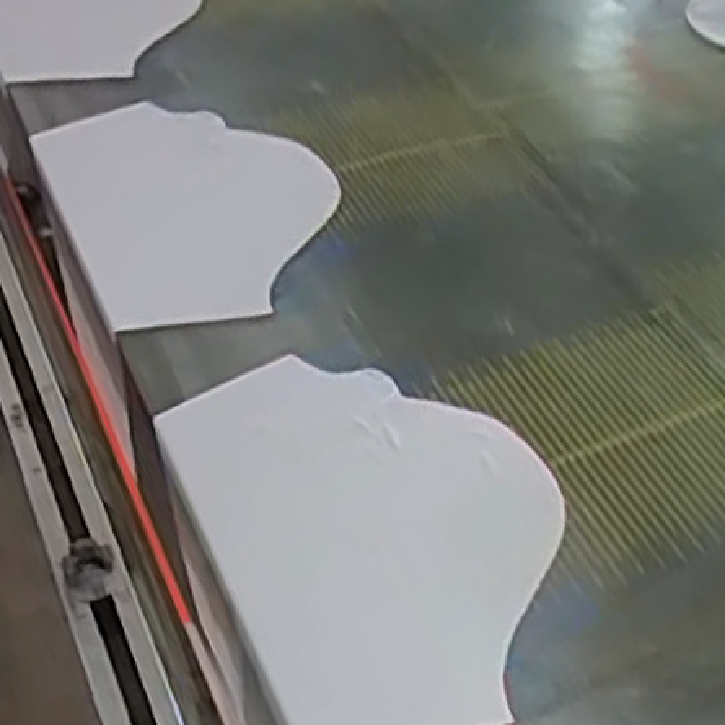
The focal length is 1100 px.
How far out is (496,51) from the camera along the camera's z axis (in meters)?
1.527

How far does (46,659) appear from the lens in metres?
1.621

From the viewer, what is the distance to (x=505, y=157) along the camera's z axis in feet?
4.165

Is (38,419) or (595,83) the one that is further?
(595,83)

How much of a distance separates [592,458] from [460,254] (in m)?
0.324

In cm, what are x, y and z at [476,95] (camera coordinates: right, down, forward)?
(14.9, -34.6, 145.5)

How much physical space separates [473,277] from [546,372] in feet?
0.627

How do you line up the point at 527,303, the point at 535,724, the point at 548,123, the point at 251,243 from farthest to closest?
the point at 548,123
the point at 251,243
the point at 527,303
the point at 535,724

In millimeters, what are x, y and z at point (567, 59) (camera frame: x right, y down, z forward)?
(289, -424, 1567)

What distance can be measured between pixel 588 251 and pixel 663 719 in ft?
1.861

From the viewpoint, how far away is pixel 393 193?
126.3 centimetres

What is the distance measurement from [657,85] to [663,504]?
32.98 inches

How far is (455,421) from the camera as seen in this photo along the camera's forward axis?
3.327 ft

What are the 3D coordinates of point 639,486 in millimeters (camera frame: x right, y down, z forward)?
(248, 110, 967)

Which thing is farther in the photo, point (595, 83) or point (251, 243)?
point (595, 83)

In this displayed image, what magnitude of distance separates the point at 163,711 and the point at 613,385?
51.2 centimetres

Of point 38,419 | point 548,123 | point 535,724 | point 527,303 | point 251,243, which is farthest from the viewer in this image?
point 548,123

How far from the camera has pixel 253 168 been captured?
4.358ft

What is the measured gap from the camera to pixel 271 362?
3.455 feet

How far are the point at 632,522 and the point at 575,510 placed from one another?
50mm

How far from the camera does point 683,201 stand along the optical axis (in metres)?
1.265

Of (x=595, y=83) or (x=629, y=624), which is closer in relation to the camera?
(x=629, y=624)

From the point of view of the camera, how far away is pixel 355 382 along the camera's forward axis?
103.9 centimetres
